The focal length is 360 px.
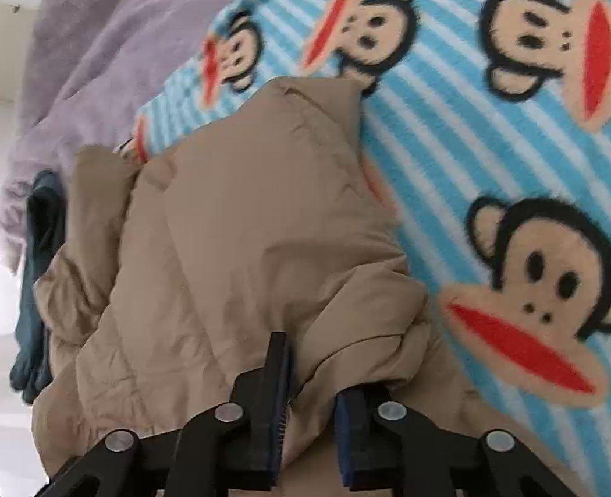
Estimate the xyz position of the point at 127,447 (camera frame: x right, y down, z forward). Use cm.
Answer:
(-4.0, 4.5, 6.5)

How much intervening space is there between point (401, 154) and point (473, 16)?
0.081 meters

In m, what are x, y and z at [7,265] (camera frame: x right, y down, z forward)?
(-0.848, 0.044, 0.761)

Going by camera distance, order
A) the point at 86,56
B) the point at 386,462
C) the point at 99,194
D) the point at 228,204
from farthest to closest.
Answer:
the point at 86,56
the point at 99,194
the point at 228,204
the point at 386,462

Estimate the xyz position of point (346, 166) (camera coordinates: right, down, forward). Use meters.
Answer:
(0.016, -0.033, 0.141)

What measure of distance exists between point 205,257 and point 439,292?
0.100 meters

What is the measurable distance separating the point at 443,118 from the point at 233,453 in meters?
0.148

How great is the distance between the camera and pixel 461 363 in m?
0.127

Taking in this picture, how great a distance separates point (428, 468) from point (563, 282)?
88 millimetres

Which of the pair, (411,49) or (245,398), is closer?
(245,398)

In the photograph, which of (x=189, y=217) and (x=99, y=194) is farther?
(x=99, y=194)

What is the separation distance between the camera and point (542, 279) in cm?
11.0

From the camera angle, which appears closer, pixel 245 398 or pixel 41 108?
pixel 245 398

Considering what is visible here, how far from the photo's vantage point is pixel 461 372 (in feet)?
0.399

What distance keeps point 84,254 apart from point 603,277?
0.347 metres

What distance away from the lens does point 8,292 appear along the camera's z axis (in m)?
1.289

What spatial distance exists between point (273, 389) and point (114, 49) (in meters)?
0.578

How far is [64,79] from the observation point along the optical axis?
0.548 m

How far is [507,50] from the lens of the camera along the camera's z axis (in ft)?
0.397

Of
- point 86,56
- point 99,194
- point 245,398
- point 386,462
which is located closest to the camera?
point 386,462

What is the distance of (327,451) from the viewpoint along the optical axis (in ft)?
0.417

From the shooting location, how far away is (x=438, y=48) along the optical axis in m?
0.144

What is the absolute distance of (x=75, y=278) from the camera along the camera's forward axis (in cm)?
29.3
